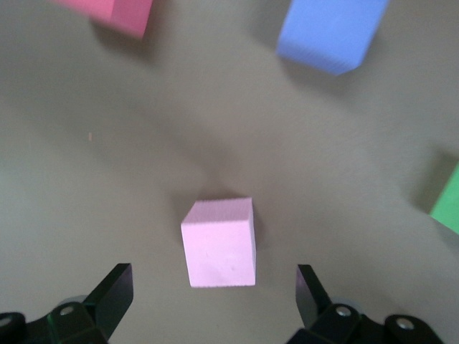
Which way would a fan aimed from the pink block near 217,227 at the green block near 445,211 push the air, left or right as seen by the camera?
right
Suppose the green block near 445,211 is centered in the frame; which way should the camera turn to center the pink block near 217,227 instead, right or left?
left
